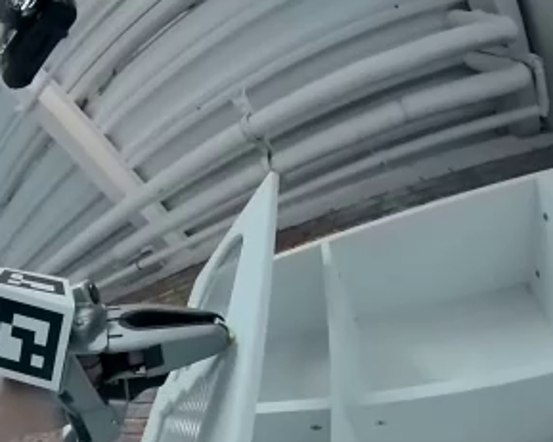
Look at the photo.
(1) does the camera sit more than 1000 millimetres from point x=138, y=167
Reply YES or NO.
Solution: YES
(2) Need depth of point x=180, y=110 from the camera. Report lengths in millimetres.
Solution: 1393 millimetres
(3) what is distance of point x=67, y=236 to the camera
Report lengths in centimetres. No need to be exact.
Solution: 178 centimetres
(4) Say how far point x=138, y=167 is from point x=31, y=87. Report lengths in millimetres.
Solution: 684 millimetres
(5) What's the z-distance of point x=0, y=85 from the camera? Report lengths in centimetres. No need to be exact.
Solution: 121 centimetres
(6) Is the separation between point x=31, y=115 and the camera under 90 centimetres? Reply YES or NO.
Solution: NO
